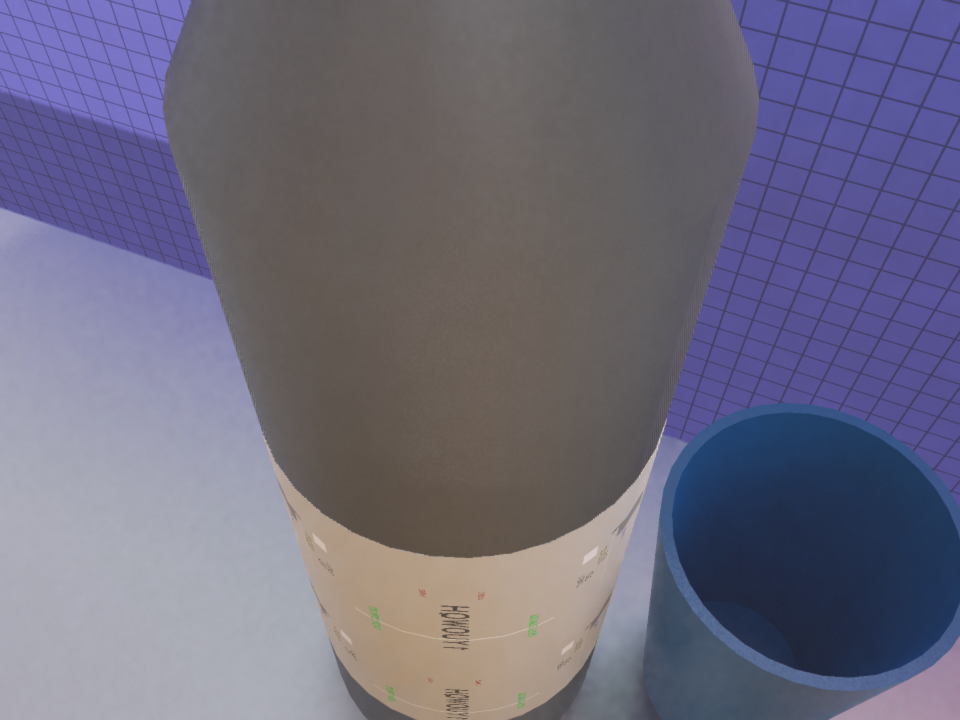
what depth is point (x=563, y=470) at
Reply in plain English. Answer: Point (x=563, y=470) is at a depth of 6.5 inches.
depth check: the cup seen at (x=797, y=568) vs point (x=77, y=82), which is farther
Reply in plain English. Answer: Seen from the camera, of the cup seen at (x=797, y=568) and point (x=77, y=82) the further one is point (x=77, y=82).
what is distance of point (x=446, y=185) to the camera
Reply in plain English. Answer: Along the camera's viewing axis, point (x=446, y=185) is 4.6 inches out.
